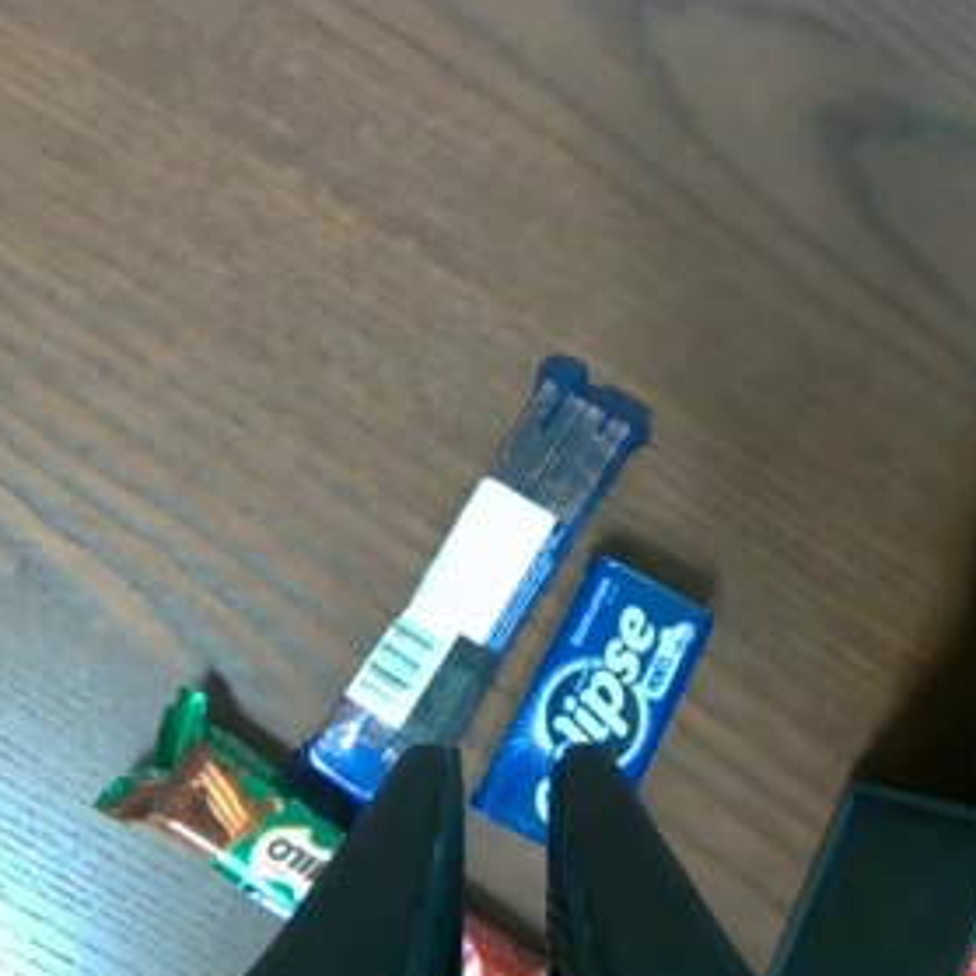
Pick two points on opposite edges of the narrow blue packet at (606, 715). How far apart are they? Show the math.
Actual size ≈ 3.7 cm
Opposite edges: (536, 680), (655, 740)
Size in pixels = √((655 − 536)² + (740 − 680)²) = 133 px
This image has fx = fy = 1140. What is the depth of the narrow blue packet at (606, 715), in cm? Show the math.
Distance from the camera = focal length × actual size / size in pixels = 1140 × 3.7 / 133 = 31.7 cm
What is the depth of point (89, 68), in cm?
35.1
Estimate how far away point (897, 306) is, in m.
0.372
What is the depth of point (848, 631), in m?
0.348
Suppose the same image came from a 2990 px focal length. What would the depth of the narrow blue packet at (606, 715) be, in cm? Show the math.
Distance from the camera = focal length × actual size / size in pixels = 2990 × 3.7 / 133 = 83.2 cm
